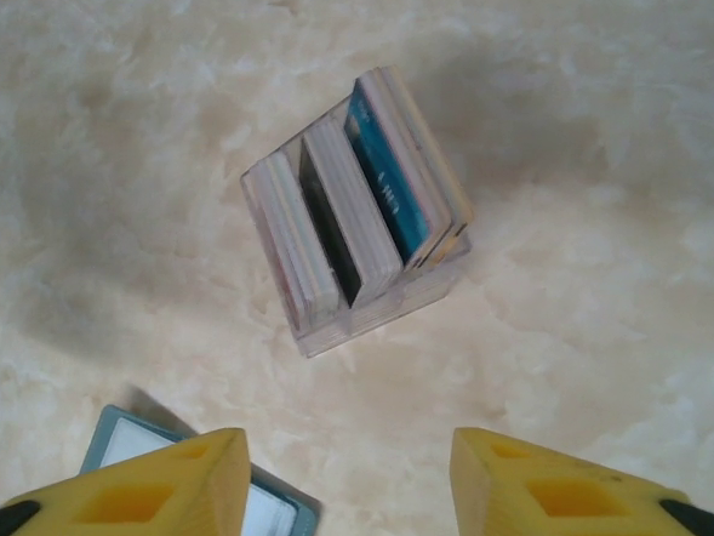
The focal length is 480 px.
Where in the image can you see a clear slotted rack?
(380,313)

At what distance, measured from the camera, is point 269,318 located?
302 mm

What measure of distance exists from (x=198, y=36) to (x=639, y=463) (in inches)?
15.80

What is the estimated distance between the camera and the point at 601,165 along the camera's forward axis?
25.8cm

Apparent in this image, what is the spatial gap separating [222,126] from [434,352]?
219mm

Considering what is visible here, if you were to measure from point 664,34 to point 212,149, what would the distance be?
0.286 m

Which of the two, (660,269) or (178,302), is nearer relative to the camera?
(660,269)

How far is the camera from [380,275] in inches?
8.48

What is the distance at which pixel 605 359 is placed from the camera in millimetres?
240

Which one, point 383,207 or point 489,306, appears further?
point 489,306

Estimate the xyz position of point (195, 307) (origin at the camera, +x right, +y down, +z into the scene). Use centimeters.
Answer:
(-11.0, 2.7, 32.1)

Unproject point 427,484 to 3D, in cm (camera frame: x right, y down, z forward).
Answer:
(3.8, 11.6, 25.5)

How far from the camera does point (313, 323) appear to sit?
0.259m

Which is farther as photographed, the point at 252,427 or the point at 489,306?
the point at 252,427

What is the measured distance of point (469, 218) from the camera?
0.199 m

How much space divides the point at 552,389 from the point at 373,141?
154 mm

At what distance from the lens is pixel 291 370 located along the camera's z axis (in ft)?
0.955

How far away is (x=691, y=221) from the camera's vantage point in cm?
23.9
